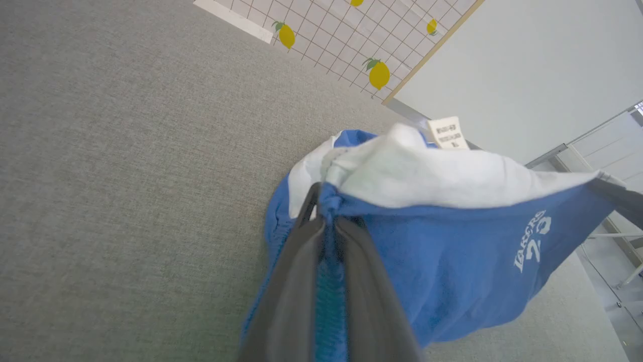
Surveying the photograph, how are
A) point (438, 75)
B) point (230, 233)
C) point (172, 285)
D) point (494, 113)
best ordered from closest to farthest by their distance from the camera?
point (172, 285) < point (230, 233) < point (438, 75) < point (494, 113)

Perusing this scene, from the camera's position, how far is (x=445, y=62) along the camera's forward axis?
97.0cm

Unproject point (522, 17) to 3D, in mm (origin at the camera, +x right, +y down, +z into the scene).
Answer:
(717, -540, 827)

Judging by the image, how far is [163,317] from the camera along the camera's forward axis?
0.382 feet

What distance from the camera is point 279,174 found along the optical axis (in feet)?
0.63

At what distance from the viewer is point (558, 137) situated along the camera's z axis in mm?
1259

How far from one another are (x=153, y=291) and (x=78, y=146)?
95 mm

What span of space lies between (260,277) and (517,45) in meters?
1.22

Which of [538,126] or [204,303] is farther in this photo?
[538,126]

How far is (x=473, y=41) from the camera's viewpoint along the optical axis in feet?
2.96

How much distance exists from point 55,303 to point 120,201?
0.175ft

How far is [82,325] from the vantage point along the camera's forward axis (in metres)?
0.10

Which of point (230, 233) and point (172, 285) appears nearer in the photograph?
point (172, 285)

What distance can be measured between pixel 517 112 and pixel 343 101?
1.25 meters

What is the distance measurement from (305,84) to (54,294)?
0.27 m

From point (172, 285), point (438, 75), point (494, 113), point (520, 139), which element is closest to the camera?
point (172, 285)

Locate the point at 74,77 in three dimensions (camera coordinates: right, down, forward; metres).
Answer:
(-0.163, -0.062, 0.156)

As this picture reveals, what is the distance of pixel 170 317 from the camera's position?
0.386 feet

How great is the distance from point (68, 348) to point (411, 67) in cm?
92.3

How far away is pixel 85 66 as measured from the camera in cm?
16.4

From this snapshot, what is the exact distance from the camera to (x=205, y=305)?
12.7 centimetres

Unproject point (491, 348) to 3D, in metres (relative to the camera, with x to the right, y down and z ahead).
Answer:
(0.155, 0.160, 0.211)

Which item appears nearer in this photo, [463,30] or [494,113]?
[463,30]
